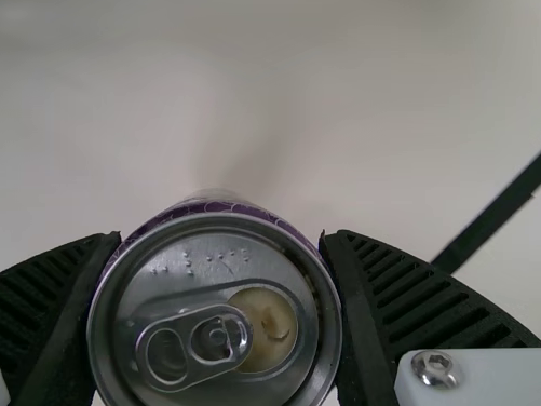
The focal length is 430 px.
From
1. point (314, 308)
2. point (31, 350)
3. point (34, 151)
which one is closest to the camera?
point (31, 350)

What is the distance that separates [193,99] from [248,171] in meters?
0.062

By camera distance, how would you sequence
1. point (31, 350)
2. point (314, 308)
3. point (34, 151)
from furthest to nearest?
1. point (34, 151)
2. point (314, 308)
3. point (31, 350)

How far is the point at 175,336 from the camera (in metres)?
0.088

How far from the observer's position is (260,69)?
0.975 ft

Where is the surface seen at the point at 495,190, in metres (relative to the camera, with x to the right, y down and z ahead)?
(0.163, -0.009, 0.313)

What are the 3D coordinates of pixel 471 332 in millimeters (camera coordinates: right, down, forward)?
(36, 23, 77)

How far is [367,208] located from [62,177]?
0.211 metres

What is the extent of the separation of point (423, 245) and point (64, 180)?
254 mm

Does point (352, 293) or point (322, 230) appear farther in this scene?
point (322, 230)

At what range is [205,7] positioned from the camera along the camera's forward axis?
0.967 feet

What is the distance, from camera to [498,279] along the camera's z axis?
0.311m

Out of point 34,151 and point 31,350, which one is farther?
point 34,151

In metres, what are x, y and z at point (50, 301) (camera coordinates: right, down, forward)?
(-0.046, 0.021, 0.086)

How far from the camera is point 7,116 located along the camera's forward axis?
278mm

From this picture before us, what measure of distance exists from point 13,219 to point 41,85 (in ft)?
0.303

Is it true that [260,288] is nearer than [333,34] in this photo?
Yes

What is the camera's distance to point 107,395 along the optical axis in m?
0.087

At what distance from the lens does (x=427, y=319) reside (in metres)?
0.082

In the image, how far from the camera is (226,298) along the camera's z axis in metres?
0.092

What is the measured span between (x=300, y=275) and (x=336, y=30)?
0.254 metres

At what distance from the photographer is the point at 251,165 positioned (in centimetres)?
29.4

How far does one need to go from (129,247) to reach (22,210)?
0.231m
